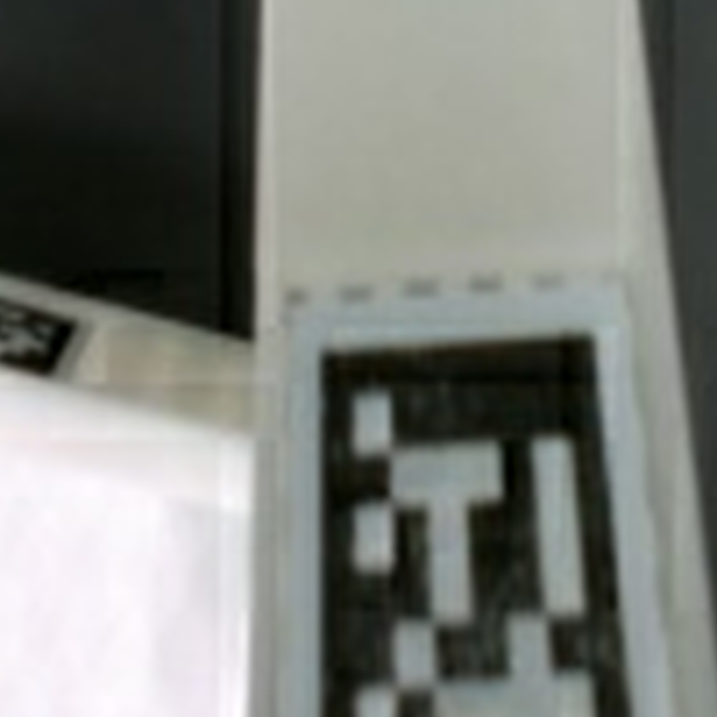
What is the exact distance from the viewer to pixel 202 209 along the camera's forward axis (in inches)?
7.17

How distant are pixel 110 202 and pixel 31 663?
46mm

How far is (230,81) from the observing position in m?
0.18

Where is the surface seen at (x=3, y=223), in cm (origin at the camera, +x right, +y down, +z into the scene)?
(-5.6, -1.2, 18.1)

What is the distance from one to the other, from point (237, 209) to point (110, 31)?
0.083 feet

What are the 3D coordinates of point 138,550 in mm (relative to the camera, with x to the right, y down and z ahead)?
(-37, 18, 188)

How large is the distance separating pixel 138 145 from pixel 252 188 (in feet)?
0.06

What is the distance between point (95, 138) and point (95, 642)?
48 mm

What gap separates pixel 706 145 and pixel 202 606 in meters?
0.10

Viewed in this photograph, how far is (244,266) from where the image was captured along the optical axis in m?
0.18

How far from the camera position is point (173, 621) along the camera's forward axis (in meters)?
0.19

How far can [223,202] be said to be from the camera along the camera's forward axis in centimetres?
18.2

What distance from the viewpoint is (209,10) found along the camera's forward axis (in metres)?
0.18

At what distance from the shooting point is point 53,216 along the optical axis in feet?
0.59

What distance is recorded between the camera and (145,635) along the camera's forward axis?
191 mm

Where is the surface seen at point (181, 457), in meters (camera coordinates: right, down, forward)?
(-0.025, 0.008, 0.160)

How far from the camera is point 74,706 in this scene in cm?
19.1
